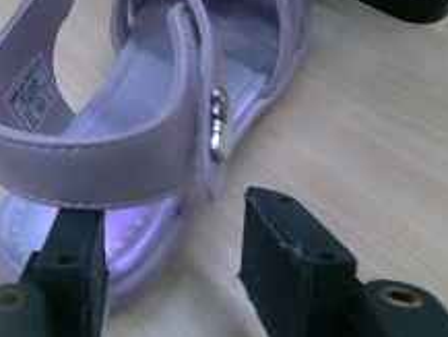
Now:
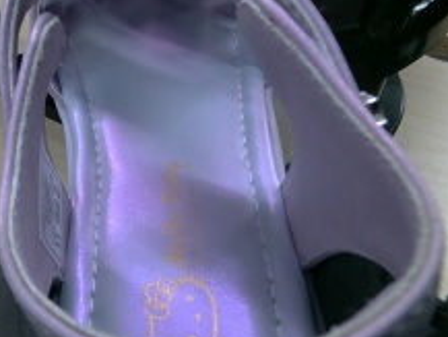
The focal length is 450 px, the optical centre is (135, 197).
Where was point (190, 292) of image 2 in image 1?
out of view
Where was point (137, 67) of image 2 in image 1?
out of view
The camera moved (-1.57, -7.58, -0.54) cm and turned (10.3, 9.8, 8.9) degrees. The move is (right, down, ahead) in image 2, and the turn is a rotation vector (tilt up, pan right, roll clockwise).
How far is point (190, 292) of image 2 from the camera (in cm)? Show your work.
In image 1: out of view, so can't triangulate
Estimated depth ≈ 8.8 cm
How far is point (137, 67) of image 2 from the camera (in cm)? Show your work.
In image 1: out of view, so can't triangulate
Estimated depth ≈ 12.2 cm
